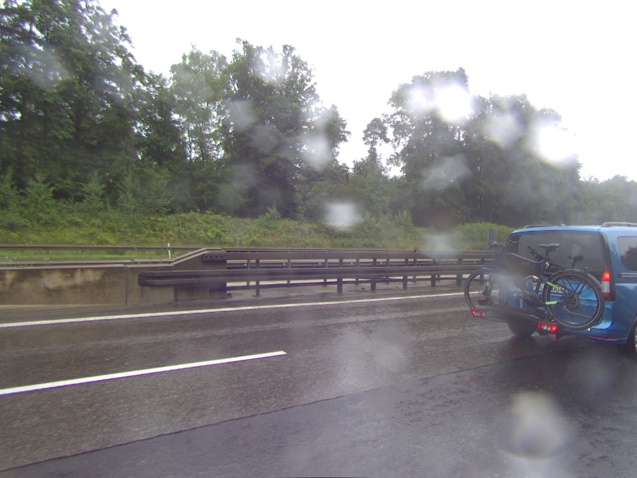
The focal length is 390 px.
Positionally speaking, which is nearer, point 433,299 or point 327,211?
point 433,299

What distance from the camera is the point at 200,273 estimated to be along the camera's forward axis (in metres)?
9.61

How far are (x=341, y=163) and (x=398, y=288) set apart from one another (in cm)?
3772

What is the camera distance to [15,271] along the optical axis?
7902 mm

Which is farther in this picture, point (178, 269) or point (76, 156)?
point (76, 156)

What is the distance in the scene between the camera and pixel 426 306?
225 inches

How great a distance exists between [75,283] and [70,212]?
1104 inches

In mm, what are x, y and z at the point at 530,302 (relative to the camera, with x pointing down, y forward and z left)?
(772, 4917, -2689)

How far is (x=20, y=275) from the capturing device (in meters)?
7.96

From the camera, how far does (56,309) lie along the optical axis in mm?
8107

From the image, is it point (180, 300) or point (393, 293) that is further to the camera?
point (393, 293)

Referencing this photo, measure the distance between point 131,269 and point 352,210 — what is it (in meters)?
47.2

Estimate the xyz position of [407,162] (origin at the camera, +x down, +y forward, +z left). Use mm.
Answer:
(-11162, 59190, -13523)

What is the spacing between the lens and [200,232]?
35.2 metres

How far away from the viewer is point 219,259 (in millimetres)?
10077

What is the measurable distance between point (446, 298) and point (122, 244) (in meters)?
28.1

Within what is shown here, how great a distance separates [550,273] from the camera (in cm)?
473

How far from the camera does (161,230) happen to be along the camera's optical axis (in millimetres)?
33897

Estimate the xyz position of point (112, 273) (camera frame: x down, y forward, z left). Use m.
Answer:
(0.73, 8.65, 4.49)

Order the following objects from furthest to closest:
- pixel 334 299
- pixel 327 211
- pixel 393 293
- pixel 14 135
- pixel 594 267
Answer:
pixel 327 211 > pixel 14 135 > pixel 393 293 > pixel 334 299 > pixel 594 267

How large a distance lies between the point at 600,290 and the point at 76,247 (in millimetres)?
30898

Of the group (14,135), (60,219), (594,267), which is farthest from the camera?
(14,135)

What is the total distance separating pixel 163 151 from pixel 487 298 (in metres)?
52.3
